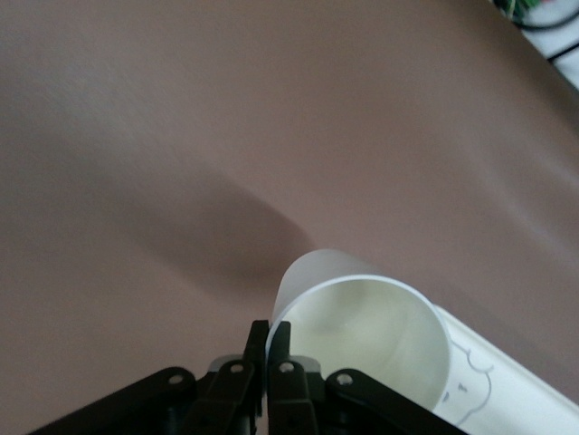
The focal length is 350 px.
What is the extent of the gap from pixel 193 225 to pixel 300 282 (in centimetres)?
12.8

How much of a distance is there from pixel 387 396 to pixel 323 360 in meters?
0.11

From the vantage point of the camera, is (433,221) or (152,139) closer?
(152,139)

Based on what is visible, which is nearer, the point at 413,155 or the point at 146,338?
the point at 146,338

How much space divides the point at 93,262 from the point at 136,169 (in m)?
0.07

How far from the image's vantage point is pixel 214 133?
0.851 ft

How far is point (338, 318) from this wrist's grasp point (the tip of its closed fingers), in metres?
0.07

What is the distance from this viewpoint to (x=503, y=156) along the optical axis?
0.949 feet

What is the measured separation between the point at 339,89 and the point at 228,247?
5.84 inches

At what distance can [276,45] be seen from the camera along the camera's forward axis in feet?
0.86

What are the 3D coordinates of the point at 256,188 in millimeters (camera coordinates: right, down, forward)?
(-27, -24, 265)

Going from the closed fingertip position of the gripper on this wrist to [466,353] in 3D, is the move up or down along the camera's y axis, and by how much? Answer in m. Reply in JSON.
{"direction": "down", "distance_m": 0.048}

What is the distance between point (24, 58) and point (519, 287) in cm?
41.9

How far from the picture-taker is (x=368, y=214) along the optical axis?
10.90 inches

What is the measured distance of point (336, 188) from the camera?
27.3cm

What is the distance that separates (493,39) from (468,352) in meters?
0.26

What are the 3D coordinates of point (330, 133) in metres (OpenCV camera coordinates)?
(0.029, -0.068, 0.270)

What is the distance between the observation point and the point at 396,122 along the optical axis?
0.908ft

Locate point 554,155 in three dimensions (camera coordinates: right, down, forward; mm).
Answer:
(222, -56, 295)

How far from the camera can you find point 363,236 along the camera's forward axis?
0.910 ft

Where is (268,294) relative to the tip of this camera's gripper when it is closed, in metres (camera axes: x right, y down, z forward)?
(-0.008, -0.006, 0.106)

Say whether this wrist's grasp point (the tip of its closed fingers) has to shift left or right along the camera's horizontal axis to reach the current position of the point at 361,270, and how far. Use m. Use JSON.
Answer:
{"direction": "right", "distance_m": 0.042}

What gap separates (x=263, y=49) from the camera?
0.26m

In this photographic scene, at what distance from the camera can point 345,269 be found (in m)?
0.16

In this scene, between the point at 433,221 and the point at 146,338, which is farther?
the point at 433,221
